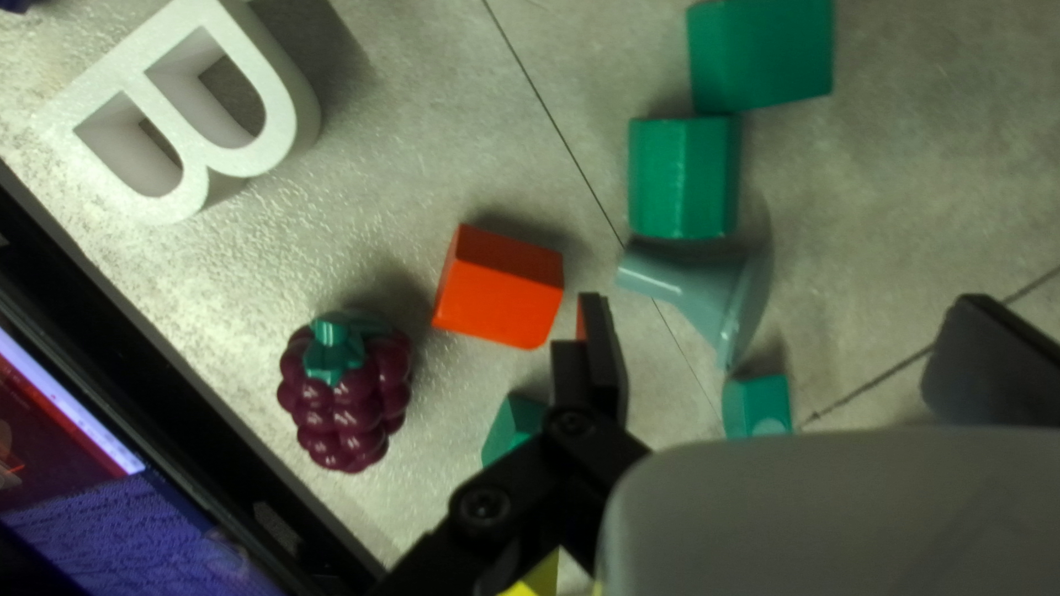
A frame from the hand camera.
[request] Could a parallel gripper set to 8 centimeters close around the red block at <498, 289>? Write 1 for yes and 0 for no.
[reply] 1
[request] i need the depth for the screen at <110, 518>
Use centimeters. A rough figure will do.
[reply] 26 centimeters
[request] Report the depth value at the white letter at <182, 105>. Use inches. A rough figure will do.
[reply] 7 inches
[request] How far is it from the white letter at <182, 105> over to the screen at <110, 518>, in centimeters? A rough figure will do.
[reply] 20 centimeters
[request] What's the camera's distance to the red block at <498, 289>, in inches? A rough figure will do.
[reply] 8 inches
